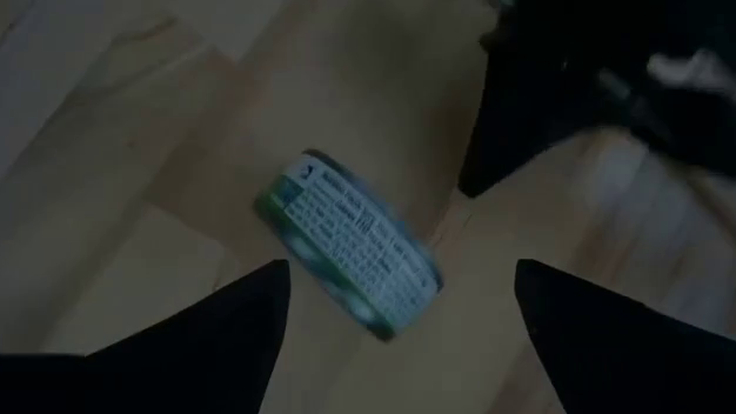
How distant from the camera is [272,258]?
7.85 inches

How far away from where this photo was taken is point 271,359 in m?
0.092

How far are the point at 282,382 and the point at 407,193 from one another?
125 mm

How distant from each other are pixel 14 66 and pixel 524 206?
27.6 cm

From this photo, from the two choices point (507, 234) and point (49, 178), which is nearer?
point (49, 178)

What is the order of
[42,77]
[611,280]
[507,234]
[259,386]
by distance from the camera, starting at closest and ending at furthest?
[259,386] < [42,77] < [507,234] < [611,280]

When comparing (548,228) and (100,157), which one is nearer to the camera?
(100,157)

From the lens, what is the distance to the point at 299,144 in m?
0.201

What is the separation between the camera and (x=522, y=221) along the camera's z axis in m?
0.257

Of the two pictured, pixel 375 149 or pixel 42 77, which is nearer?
pixel 42 77

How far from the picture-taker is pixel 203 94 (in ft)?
0.603

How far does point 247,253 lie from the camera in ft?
0.639

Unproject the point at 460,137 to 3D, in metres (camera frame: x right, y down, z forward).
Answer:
(0.057, -0.043, 0.236)

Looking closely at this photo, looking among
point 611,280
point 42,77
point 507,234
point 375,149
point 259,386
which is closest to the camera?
point 259,386

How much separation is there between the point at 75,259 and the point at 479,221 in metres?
0.215

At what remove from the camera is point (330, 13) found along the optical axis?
204 mm

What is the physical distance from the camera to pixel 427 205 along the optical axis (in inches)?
9.07

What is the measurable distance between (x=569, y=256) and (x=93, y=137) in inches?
11.59

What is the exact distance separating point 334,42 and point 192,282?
14.3cm

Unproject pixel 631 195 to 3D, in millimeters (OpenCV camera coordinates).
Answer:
(206, -9, 294)

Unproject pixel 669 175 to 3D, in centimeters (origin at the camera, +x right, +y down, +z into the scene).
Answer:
(24.7, -2.5, 30.8)

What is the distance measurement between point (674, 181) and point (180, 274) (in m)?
0.370

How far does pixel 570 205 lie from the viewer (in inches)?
10.69
